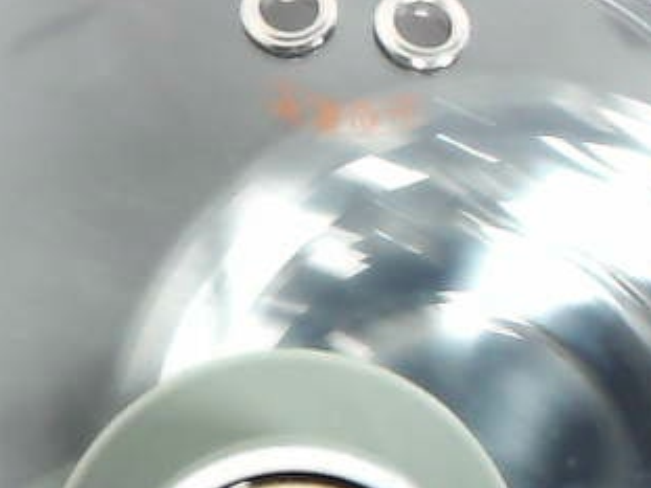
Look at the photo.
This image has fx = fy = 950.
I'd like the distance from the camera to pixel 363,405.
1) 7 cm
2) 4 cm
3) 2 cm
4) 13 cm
4
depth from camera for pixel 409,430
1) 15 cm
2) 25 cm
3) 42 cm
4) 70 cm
1
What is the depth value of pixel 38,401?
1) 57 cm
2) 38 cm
2
